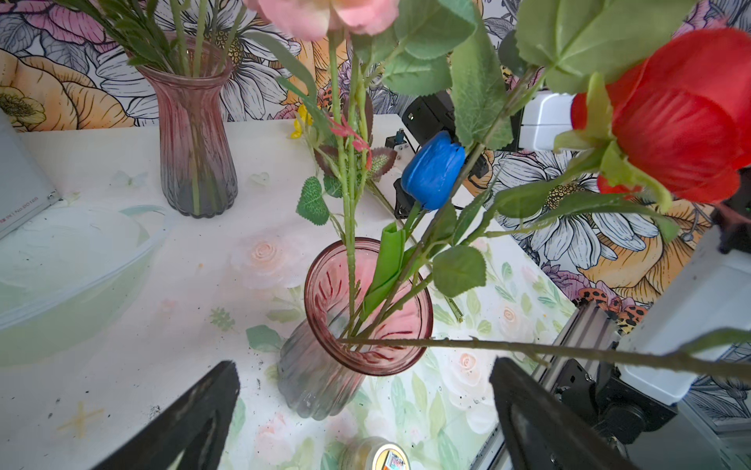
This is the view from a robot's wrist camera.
If the arm reached for the image centre instead of the big leaf at (x=583, y=38), which way would it be off from the big leaf at (x=583, y=38), right or left? -> left
To back off from the big leaf at (x=583, y=38), should the gripper head left or right in the camera's view? -> left
